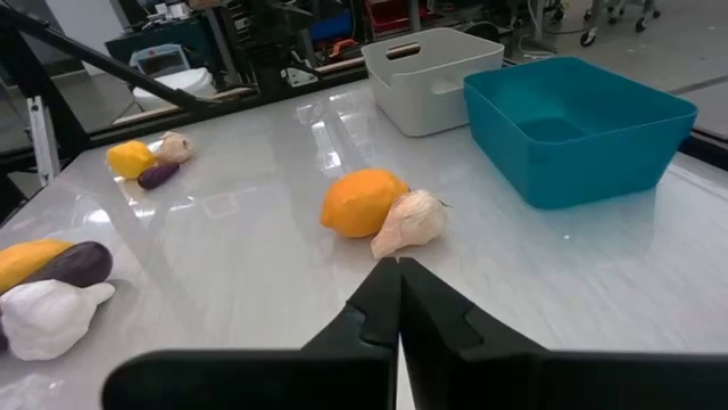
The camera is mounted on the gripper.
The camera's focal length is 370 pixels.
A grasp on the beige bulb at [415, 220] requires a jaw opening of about 0.050 meters.
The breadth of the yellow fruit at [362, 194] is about 0.052 meters.
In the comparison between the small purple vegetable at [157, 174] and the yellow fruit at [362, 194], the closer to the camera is the yellow fruit.
